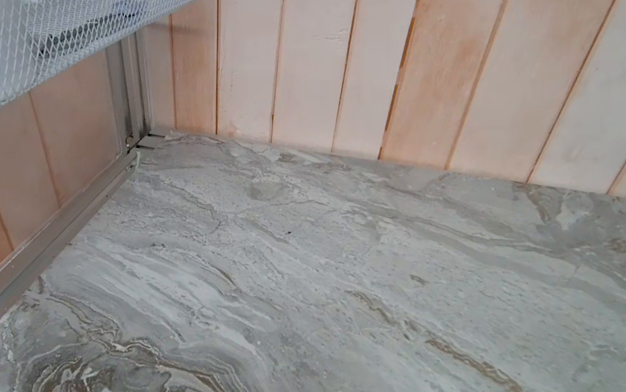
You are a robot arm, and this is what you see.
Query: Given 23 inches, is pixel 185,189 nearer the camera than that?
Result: yes
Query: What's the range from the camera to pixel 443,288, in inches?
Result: 11.7 inches
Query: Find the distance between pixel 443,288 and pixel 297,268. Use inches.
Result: 3.7 inches
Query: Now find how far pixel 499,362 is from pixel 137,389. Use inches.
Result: 8.0 inches
